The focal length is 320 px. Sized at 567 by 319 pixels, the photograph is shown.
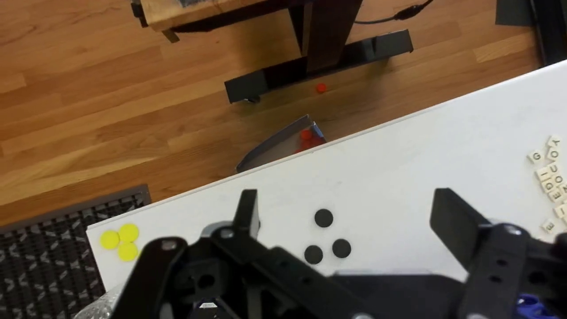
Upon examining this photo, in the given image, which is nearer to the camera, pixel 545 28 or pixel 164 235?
pixel 164 235

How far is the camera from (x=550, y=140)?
0.530 metres

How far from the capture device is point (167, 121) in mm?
1209

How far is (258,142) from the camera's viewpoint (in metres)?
1.184

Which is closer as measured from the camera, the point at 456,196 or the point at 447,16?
the point at 456,196

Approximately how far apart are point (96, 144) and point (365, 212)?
1100 millimetres

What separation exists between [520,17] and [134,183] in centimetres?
152.7

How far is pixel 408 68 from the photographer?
1.158 m

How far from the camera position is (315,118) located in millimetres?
1172

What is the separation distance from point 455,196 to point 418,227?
430 mm

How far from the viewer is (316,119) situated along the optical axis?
117.2cm

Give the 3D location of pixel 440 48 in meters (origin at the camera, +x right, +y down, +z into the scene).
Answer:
(0.552, -0.404, 1.159)

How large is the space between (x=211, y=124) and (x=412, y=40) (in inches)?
30.94

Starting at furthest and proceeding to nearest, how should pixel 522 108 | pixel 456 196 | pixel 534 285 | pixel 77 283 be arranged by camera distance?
pixel 77 283 → pixel 522 108 → pixel 456 196 → pixel 534 285

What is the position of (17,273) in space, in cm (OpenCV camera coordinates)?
(-102.4, 42.5, 123.9)

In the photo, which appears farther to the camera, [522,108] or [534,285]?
[522,108]

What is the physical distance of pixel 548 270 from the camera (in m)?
0.111

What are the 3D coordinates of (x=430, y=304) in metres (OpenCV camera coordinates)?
(0.038, 0.037, 0.085)

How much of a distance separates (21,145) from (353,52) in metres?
1.278

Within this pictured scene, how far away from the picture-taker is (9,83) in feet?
4.073

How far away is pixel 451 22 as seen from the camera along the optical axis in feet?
3.820

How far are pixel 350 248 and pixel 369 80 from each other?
782mm

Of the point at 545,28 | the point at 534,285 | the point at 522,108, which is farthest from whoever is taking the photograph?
the point at 545,28
